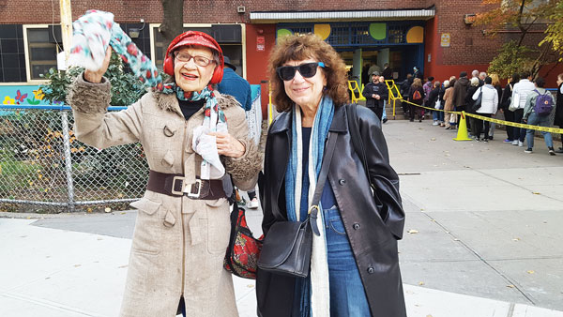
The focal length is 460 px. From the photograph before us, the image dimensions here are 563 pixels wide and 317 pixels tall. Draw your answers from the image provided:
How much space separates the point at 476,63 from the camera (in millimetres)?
19297

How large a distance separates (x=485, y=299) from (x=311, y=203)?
222 centimetres

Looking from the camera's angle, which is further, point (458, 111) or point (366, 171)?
point (458, 111)

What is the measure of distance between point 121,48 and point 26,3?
67.7 feet

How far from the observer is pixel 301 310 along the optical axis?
2303 millimetres

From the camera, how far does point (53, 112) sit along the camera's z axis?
6.03m

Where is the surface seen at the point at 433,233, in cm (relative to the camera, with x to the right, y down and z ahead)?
(169, 83, 518)

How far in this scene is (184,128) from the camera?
2213mm

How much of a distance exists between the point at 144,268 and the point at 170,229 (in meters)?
0.22

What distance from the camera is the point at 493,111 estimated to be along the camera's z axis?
41.0 ft

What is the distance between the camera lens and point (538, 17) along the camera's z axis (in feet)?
53.4

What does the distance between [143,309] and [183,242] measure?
362mm

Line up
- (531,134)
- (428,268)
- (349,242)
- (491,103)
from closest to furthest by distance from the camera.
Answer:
(349,242) < (428,268) < (531,134) < (491,103)

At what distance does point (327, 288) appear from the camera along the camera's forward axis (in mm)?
2162

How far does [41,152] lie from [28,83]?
15617mm

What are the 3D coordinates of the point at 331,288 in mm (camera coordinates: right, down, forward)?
(240, 620, 2217)

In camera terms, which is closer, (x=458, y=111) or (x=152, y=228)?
(x=152, y=228)

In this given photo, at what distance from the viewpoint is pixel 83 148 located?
20.0 ft

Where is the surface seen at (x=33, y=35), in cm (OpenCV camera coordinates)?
(-1039, -517, 1945)

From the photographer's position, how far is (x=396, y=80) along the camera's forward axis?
877 inches

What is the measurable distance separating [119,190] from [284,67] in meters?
4.90

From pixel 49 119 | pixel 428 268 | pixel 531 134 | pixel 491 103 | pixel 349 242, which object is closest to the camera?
pixel 349 242

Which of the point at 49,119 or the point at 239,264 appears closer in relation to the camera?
the point at 239,264
